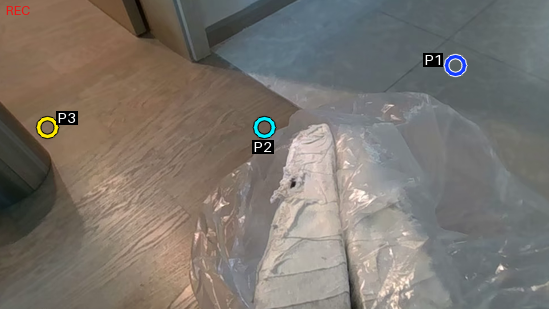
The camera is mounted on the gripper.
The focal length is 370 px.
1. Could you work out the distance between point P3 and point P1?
1.311 m
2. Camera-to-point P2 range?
1.071 m
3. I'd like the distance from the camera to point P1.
1.199 m
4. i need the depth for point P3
1.139 m
